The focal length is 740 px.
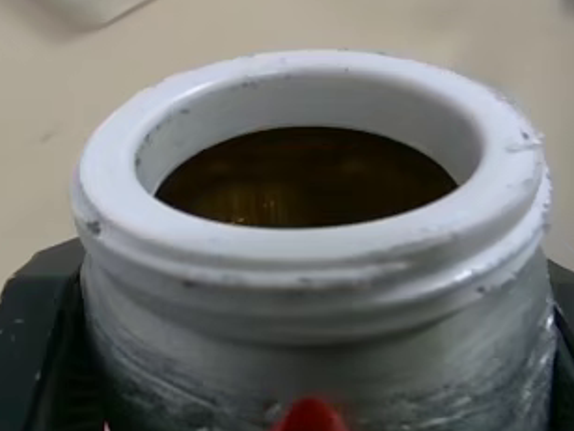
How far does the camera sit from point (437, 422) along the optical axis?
0.06m

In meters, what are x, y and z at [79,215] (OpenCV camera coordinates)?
(-0.018, 0.000, 0.063)

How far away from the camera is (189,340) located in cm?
6.0

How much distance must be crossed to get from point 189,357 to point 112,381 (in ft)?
0.04

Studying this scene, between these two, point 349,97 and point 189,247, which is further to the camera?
point 349,97

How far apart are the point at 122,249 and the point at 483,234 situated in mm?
29

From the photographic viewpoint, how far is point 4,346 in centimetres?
6.6

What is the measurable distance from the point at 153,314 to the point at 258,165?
2.6 cm

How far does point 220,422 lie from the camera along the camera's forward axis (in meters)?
0.06

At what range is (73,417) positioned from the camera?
0.07 meters

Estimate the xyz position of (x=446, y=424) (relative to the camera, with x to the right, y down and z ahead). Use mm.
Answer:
(13, 17, 62)

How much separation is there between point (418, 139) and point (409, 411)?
0.03 metres

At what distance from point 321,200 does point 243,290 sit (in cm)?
2.9

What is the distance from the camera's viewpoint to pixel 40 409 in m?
0.06

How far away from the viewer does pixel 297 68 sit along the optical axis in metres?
0.08

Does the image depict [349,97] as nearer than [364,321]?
No

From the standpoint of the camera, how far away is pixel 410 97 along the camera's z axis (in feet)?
0.24

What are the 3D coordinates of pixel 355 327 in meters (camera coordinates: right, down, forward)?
(0.005, 0.009, 0.057)

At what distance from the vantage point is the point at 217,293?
0.06m
